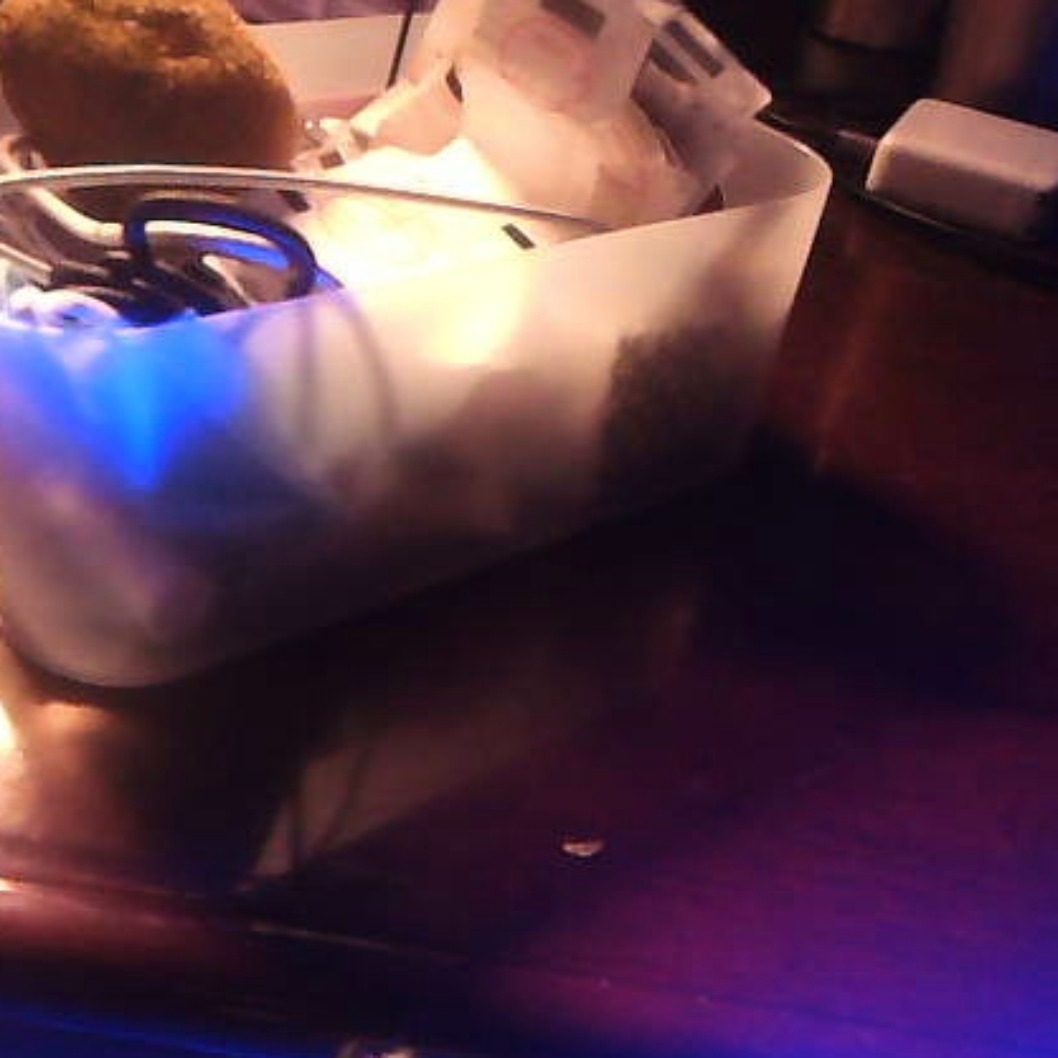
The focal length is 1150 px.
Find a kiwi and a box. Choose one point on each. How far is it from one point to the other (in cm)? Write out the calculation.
Kiwi: at (145, 74), depth ~ 25.4 cm
Box: at (419, 427), depth ~ 24.5 cm
Gap in the image plane ~ 9.9 cm
Depth gap = 25.4 - 24.5 = 0.9 cm
Total distance = sqrt(gap in the image plane**2 + depth gap**2) = sqrt(9.9**2 + 0.9**2) = 9.9 cm
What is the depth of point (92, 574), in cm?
22.5
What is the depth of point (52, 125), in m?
0.256
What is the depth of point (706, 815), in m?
0.237
